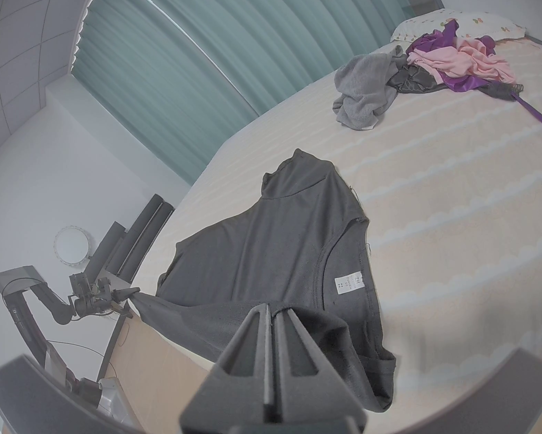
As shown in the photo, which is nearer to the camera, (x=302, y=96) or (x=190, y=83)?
(x=302, y=96)

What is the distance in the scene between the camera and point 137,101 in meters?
1.620

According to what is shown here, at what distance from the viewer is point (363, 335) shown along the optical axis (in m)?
0.141

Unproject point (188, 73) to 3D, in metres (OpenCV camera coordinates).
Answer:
(-0.800, -1.407, 1.356)

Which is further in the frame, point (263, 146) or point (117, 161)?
point (117, 161)

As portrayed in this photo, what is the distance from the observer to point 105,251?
1.593m

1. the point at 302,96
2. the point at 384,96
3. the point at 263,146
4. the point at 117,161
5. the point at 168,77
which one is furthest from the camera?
the point at 117,161

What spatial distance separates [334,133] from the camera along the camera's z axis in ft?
1.340

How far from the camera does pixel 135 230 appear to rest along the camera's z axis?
1.881 m

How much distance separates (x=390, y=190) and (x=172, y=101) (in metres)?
2.273

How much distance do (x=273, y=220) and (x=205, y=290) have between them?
0.204m

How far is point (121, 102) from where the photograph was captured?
158.5 cm

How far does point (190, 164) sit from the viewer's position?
2.373 metres

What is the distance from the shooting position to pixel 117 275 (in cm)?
164.9

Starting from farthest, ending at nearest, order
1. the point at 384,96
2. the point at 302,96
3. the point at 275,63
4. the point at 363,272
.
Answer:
the point at 275,63 > the point at 302,96 > the point at 384,96 > the point at 363,272

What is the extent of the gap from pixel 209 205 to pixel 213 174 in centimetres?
35.6

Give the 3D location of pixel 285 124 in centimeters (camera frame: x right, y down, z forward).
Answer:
(6.2, -39.5, 71.2)

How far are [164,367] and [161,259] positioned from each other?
928 millimetres

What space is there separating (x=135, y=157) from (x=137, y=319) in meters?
2.040

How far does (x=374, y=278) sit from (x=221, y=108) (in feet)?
6.467

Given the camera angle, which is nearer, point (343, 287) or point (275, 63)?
point (343, 287)

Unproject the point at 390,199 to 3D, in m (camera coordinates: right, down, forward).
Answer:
(0.163, -0.024, 0.217)

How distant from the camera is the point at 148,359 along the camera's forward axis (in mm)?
1016
